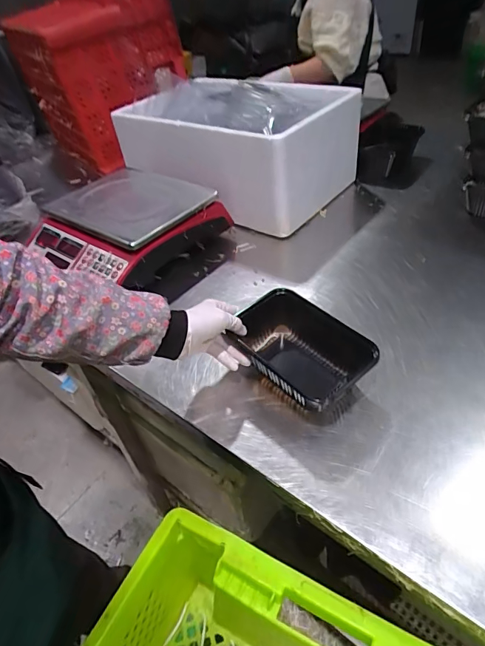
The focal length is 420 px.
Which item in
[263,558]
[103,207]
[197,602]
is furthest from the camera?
[103,207]

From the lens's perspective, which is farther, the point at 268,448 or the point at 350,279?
the point at 350,279

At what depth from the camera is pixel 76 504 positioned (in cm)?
135.3

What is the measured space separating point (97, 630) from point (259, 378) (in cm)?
32.9

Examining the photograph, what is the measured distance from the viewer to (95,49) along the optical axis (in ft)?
3.003

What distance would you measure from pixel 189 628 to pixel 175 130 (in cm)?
81.8

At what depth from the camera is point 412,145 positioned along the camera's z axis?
3.364 ft

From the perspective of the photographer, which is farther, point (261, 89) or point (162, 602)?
point (261, 89)

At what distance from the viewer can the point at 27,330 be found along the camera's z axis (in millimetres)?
416

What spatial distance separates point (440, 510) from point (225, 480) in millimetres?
456

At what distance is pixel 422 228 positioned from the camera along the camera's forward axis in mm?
845

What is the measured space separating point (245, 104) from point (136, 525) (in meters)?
1.173

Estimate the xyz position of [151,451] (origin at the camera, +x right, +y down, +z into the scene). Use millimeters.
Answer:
(-221, 313, 1026)

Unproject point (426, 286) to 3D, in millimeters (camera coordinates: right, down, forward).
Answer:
(308, -61, 707)

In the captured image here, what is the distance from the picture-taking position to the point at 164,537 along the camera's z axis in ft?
1.612

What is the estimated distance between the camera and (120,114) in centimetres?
87.1

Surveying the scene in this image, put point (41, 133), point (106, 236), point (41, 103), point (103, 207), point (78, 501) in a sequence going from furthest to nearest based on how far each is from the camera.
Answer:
point (41, 133), point (78, 501), point (41, 103), point (103, 207), point (106, 236)

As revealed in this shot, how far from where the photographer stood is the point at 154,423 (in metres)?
0.886

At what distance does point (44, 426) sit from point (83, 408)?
17.31 inches

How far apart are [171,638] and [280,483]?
28.1cm

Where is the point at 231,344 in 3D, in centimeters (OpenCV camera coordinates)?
(-1.4, 2.9, 56.5)

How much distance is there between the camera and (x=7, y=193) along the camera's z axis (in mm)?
913
